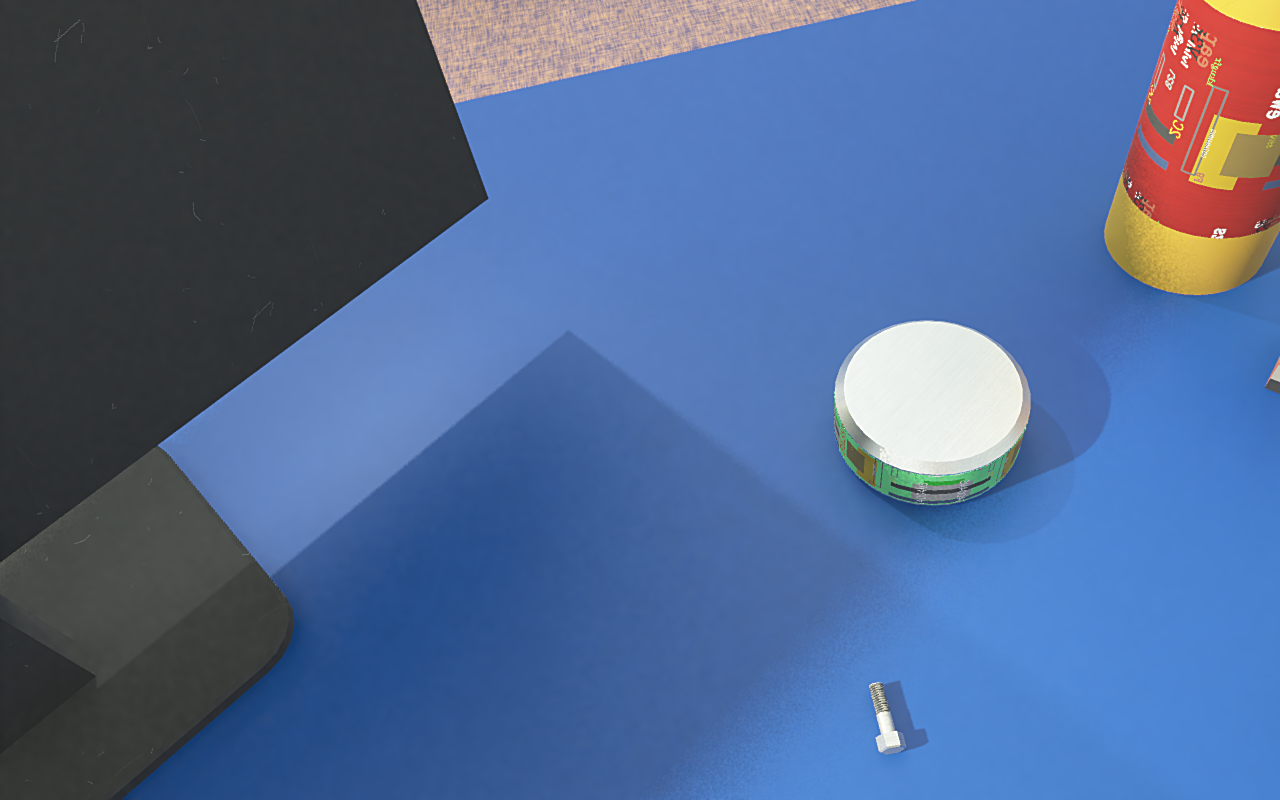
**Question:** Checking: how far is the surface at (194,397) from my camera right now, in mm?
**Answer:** Its depth is about 441 mm.

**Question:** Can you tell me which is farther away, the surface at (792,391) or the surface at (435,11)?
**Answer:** The surface at (435,11), it's more distant.

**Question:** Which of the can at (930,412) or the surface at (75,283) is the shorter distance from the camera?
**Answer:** The surface at (75,283), it seems.

